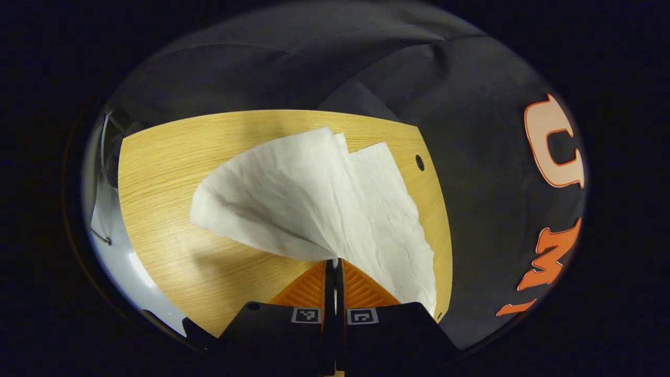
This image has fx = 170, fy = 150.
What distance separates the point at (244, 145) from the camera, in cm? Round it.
18 centimetres

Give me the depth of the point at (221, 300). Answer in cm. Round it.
12 centimetres

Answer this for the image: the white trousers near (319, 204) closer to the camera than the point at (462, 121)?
yes

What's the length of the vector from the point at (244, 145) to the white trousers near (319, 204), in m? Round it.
0.13 metres

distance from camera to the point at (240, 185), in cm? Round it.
16 centimetres

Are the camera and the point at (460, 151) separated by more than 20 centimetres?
yes

